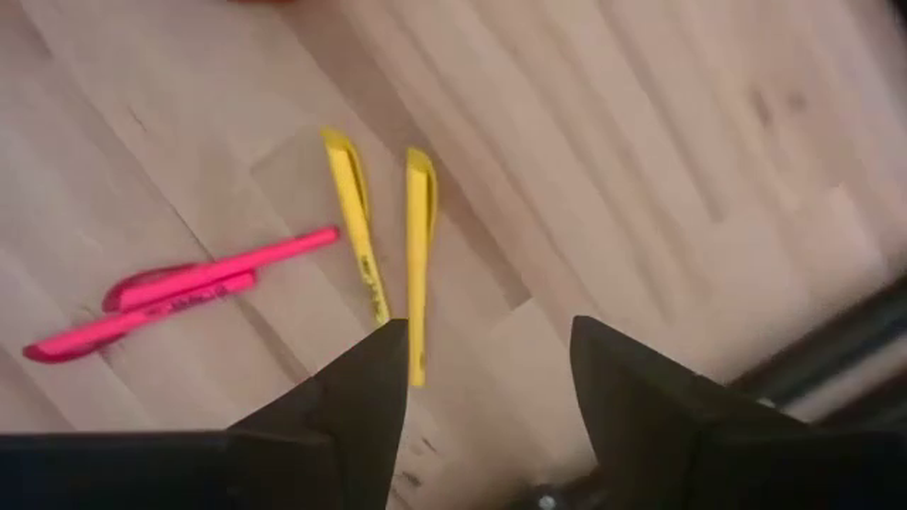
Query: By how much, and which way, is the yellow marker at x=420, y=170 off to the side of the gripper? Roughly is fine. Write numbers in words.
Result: three centimetres to the left
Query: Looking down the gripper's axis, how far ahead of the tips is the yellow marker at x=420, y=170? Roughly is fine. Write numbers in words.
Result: sixteen centimetres
